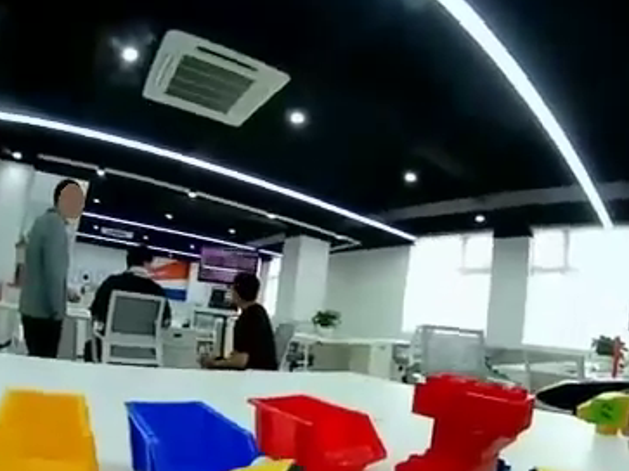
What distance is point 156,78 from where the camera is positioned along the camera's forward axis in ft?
7.779

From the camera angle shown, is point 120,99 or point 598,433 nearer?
point 598,433

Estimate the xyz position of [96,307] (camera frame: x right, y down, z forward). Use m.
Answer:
(-1.697, 0.441, 2.406)

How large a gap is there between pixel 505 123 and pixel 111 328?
11.329ft

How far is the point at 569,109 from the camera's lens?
7.341ft

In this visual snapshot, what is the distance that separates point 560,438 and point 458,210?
162.84 inches

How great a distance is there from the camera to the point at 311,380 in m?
1.118

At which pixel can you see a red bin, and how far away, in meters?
(314,432), 0.392 meters

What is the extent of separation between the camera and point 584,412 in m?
0.183

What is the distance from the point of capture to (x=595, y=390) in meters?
0.234

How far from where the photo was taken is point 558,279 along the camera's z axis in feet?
12.278

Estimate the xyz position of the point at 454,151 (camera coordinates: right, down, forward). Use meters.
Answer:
(1.332, -0.866, 3.374)

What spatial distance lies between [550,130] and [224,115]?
8.255ft

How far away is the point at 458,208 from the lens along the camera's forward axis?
4.366m

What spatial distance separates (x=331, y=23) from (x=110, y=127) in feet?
8.586

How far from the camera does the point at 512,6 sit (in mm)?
1581

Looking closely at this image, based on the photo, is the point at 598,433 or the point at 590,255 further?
the point at 590,255

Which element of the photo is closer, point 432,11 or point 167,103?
point 432,11

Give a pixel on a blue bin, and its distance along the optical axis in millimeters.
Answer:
(184, 449), 386 millimeters

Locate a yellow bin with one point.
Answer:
[40, 454]
